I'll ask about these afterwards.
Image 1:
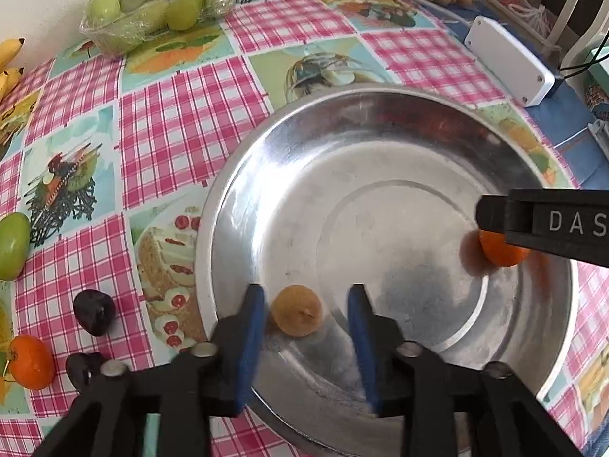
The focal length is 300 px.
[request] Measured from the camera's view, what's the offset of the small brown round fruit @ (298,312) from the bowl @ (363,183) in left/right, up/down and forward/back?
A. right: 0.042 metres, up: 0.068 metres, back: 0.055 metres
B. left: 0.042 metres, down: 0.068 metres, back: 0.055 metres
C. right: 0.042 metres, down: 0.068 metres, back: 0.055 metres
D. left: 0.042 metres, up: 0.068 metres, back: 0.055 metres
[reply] B. left: 0.042 metres, down: 0.068 metres, back: 0.055 metres
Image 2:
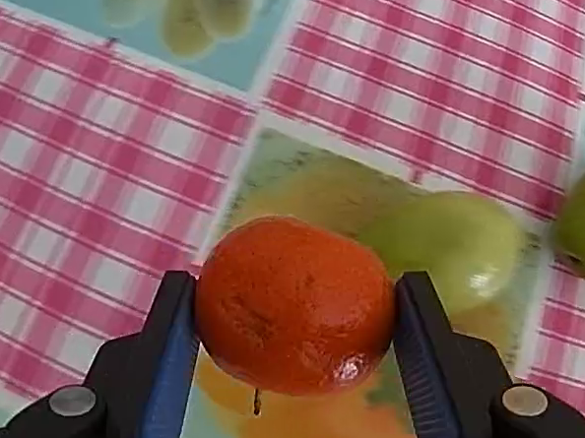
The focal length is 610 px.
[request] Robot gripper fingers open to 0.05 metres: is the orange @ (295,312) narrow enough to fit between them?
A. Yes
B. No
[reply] A. Yes
